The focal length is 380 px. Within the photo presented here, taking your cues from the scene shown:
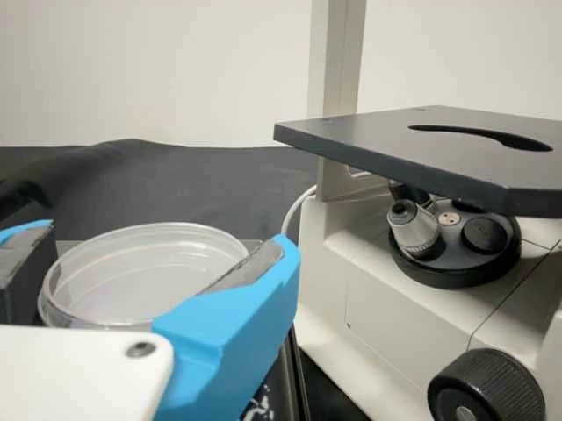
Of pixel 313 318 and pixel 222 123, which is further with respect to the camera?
pixel 222 123

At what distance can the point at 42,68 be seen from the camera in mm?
1047

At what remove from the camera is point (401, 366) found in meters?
0.256

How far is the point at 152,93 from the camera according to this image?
1.051 meters

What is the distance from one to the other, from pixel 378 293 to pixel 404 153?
0.359 ft

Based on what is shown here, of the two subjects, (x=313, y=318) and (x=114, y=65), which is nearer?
(x=313, y=318)

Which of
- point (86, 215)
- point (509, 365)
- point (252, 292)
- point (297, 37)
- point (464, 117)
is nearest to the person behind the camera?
point (252, 292)

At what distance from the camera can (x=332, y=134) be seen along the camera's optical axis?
237 millimetres

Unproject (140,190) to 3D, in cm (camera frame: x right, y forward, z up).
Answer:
(-27.2, 74.3, 3.7)

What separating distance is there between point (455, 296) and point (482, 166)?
9.6 cm

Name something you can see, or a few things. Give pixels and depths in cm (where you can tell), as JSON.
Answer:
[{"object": "stage", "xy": [439, 149], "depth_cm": 20.4}, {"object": "petri dish", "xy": [133, 273]}]

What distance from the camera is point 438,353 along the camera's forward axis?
22.9 centimetres

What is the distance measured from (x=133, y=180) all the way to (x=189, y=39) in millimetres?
429

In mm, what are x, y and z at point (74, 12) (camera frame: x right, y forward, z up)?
(-528, 984, 503)

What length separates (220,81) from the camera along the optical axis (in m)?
1.020

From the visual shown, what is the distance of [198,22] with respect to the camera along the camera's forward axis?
0.971m

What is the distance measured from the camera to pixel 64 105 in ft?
3.568

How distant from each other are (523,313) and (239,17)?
0.948m
